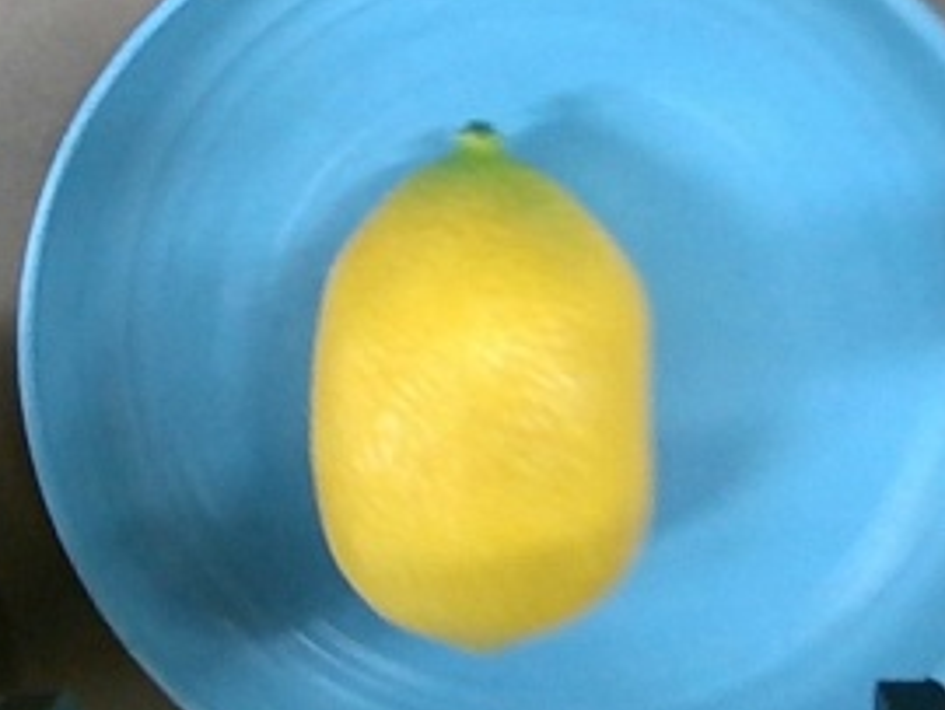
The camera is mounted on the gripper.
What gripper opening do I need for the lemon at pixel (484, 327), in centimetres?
Approximately 5.5 centimetres.
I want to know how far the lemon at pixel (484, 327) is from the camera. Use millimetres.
The camera is 211 millimetres from the lemon at pixel (484, 327).
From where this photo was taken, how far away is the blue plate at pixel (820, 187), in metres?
Roughly 0.254 metres from the viewpoint.
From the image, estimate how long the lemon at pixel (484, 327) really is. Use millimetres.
It measures roughly 89 millimetres.
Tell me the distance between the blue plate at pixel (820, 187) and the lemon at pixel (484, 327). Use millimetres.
I get 77 millimetres.
